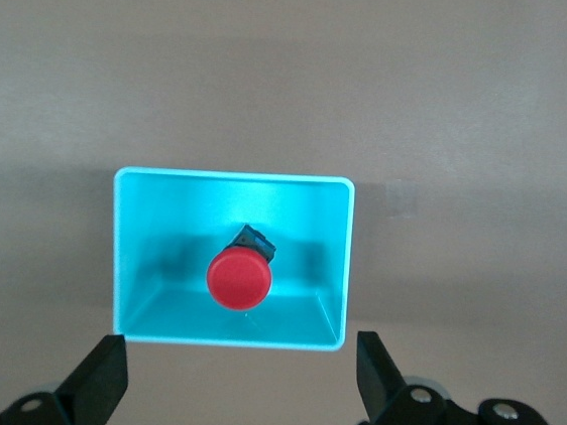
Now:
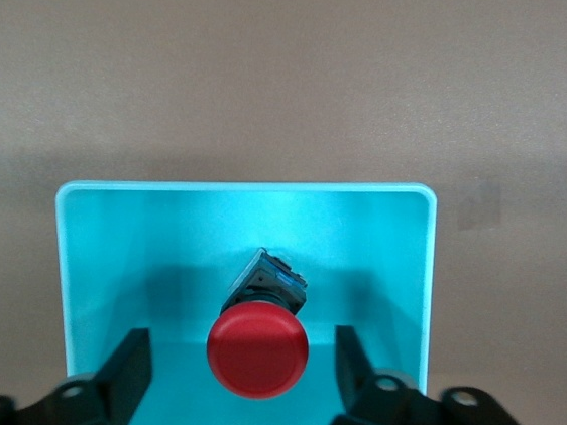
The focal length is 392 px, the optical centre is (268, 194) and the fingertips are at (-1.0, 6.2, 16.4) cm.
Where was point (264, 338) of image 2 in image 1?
[244, 269]
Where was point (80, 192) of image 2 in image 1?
[129, 174]
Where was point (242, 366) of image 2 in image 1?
[229, 286]
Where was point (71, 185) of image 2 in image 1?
[125, 169]
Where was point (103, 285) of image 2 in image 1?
[136, 243]
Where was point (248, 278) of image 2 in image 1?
[235, 239]
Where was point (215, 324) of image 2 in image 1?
[212, 262]
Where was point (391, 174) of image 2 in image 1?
[338, 173]
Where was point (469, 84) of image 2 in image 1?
[396, 113]
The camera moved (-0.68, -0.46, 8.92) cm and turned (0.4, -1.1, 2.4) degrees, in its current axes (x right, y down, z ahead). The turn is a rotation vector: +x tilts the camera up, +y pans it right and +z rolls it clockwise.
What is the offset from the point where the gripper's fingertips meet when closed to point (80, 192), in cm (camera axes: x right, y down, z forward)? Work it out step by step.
Match in image 1: (129, 174)
Lens distortion: small
Corrected for the turn = (129, 174) rotated by (-0.4, 1.1, -2.4) degrees = (137, 183)
Disparity in x = 137 - 80 = 57 px
Pixels from centre = 137 - 268 = -131 px
Depth = (focal length * move right - pixels from centre * move ahead) / disparity = (392 * (-0.68) - (-131) * 8.92) / 57 = (-266.56 - (-1168.52)) / 57 = 901.96 / 57 = 15.8 cm
Right of the camera = (x - centre x) * depth / focal length = (80 - 268) * 15.8 / 392 = -7.6 cm
Down from the camera = (y - centre y) * depth / focal length = (192 - 194) * 15.8 / 392 = -0.1 cm
Offset = (right, down, depth) - fingertips = (-7.6, -0.1, 15.8) - (-1.0, 6.2, 16.4) = (-6.6, -6.3, -0.6) cm
Between the fingers? no
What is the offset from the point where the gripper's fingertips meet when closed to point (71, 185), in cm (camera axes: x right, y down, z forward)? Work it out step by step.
Match in image 1: (125, 169)
Lens distortion: small
Corrected for the turn = (125, 169) rotated by (-0.4, 1.1, -2.4) degrees = (133, 178)
Disparity in x = 133 - 71 = 62 px
Pixels from centre = 133 - 268 = -135 px
Depth = (focal length * move right - pixels from centre * move ahead) / disparity = (392 * (-0.68) - (-135) * 8.92) / 62 = (-266.56 - (-1204.2)) / 62 = 937.64 / 62 = 15.1 cm
Right of the camera = (x - centre x) * depth / focal length = (71 - 268) * 15.1 / 392 = -7.6 cm
Down from the camera = (y - centre y) * depth / focal length = (185 - 194) * 15.1 / 392 = -0.3 cm
Offset = (right, down, depth) - fingertips = (-7.6, -0.3, 15.1) - (-1.0, 6.2, 16.4) = (-6.6, -6.5, -1.3) cm
Between the fingers? no
